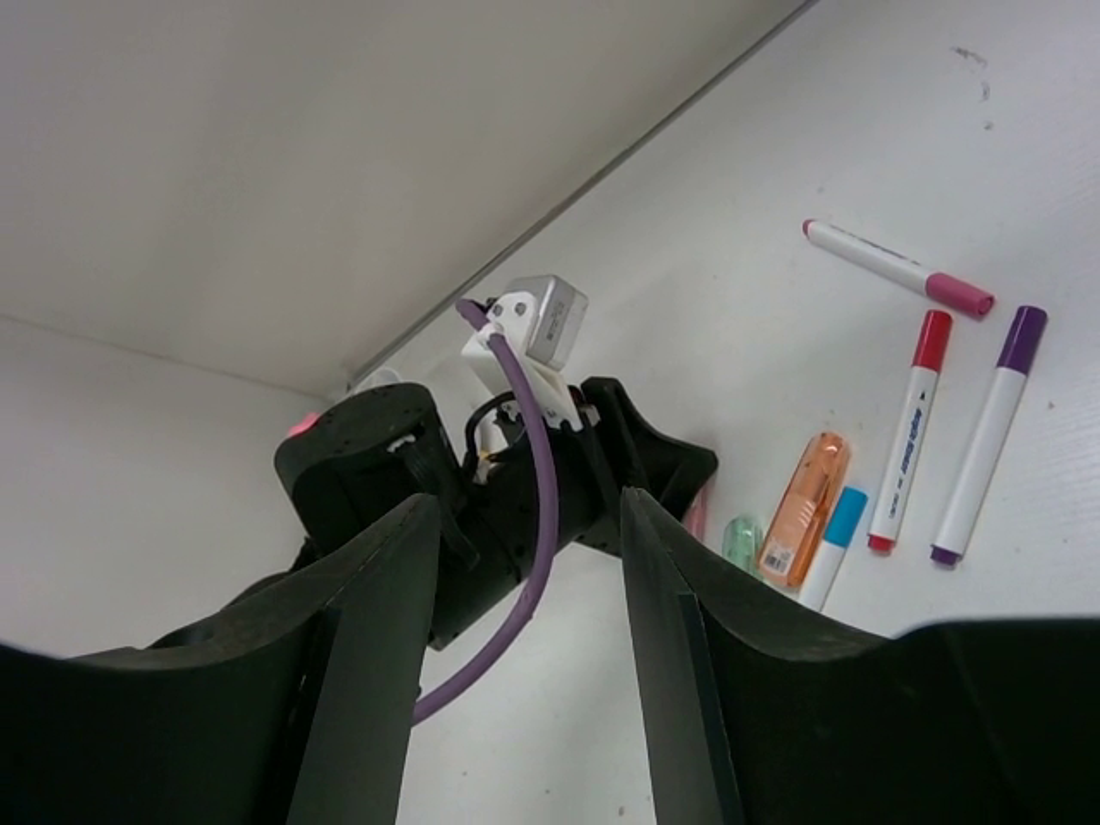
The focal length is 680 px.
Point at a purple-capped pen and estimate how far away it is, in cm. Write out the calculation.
Location: (983, 433)
Edges: (944, 564), (1034, 308)
Size in pixels = √((1034 - 944)² + (564 - 308)²) = 271 px
Physical size ≈ 12.2 cm
Depth = focal length × physical size / size in pixels = 680 × 12.2 / 271 = 30.6 cm
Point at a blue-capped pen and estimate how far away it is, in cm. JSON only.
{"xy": [834, 537], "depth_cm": 34.8}
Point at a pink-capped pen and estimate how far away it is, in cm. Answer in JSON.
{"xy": [894, 267], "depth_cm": 36.0}
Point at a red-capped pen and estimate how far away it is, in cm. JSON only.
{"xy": [908, 451], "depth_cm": 33.3}
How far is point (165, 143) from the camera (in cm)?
59.2
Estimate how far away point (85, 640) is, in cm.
72.9
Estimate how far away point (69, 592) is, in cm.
73.6
